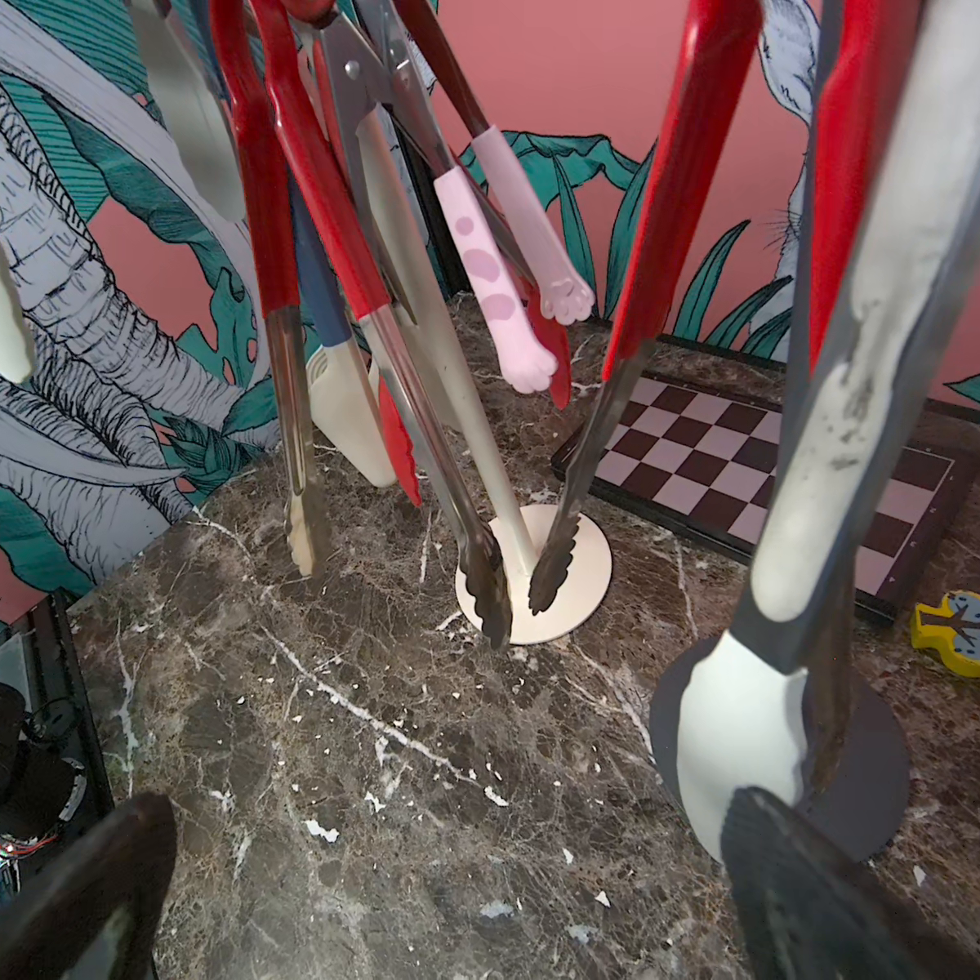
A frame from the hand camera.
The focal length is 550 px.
Which is it in the photo: is the yellow toy to the left or to the right of the checkered board at (688, 461)? Answer in JSON.
Answer:
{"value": "right"}
In the wrist camera image, which vertical direction is the yellow toy from the checkered board at (688, 461)? Reply with down or up. Answer in JSON.
Answer:
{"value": "down"}
